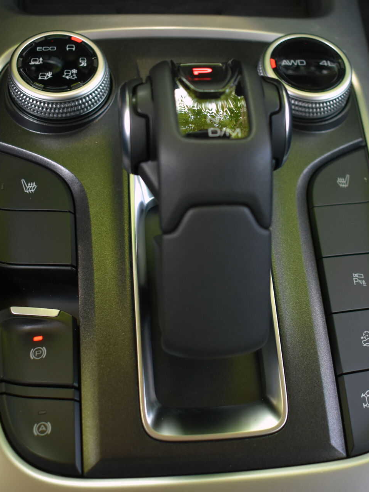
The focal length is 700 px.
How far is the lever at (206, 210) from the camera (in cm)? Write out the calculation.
Opposite edges: (207, 62), (207, 358)
Physical span ≈ 13.0 cm
Span in pixels = 358 - 62 = 296 px
Depth = focal length × physical span / span in pixels = 700 × 13.0 / 296 = 30.7 cm
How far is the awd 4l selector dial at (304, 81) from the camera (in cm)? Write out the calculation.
Opposite edges: (259, 74), (351, 74)
Physical span ≈ 5.1 cm
Span in pixels = 351 - 259 = 92 px
Depth = focal length × physical span / span in pixels = 700 × 5.1 / 92 = 38.8 cm
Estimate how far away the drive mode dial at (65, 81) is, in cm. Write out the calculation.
Opposite edges: (8, 75), (110, 75)
Physical span ≈ 5.4 cm
Span in pixels = 110 - 8 = 102 px
Depth = focal length × physical span / span in pixels = 700 × 5.4 / 102 = 37.1 cm
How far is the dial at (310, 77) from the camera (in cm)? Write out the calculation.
Opposite edges: (259, 72), (351, 72)
Physical span ≈ 5.2 cm
Span in pixels = 351 - 259 = 92 px
Depth = focal length × physical span / span in pixels = 700 × 5.2 / 92 = 39.6 cm
